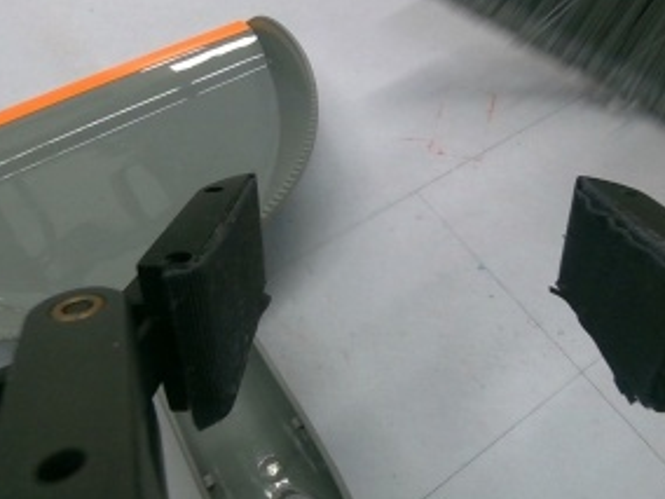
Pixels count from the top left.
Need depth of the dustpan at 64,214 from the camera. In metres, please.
About 0.214 metres from the camera.
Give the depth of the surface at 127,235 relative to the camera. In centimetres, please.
It's 20.7 centimetres away.
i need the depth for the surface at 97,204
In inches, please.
8.5 inches or so.
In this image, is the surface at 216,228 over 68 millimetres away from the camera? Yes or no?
yes
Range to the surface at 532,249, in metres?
Roughly 0.187 metres.
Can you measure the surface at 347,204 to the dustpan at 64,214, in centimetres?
The distance is about 11.3 centimetres.
